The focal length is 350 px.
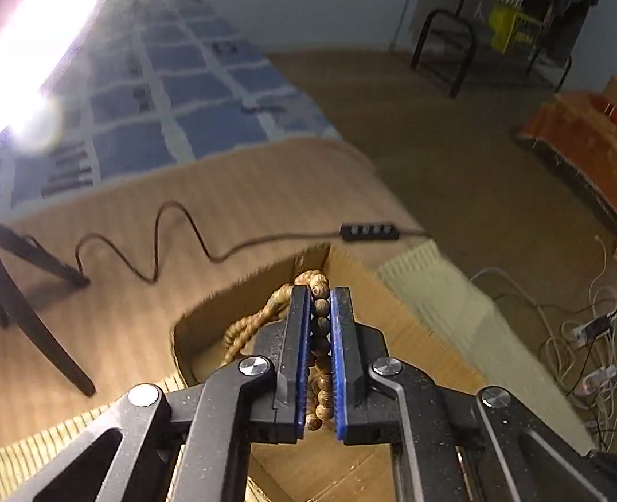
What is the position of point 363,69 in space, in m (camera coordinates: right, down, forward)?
(0.264, -0.862, 1.514)

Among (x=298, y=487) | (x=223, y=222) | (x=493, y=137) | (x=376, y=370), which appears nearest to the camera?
(x=376, y=370)

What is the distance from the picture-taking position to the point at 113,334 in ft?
0.960

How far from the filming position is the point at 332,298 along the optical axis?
0.399 feet

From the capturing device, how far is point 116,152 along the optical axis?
0.452 metres

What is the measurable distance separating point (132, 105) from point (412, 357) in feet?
1.913

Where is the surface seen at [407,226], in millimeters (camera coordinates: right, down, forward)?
(128, -31, 446)

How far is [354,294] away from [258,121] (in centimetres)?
35.7

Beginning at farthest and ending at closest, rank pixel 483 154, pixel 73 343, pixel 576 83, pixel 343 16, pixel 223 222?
pixel 576 83 → pixel 343 16 → pixel 483 154 → pixel 223 222 → pixel 73 343

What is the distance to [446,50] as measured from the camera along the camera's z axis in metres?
1.892

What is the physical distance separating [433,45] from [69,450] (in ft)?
7.714

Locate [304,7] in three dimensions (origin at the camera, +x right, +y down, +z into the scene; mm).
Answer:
(-24, -1116, 1356)

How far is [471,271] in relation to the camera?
84.4cm

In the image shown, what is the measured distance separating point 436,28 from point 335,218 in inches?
65.25

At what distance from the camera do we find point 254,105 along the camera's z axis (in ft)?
1.904

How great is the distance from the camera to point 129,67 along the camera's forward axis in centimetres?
61.6

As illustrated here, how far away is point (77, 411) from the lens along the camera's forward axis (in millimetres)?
240

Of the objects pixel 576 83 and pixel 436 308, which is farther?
pixel 576 83

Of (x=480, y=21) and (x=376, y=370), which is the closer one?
(x=376, y=370)

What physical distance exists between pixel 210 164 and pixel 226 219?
0.329ft

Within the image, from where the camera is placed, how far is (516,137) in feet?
4.533

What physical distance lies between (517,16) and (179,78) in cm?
181.1

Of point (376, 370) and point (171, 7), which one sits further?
point (171, 7)
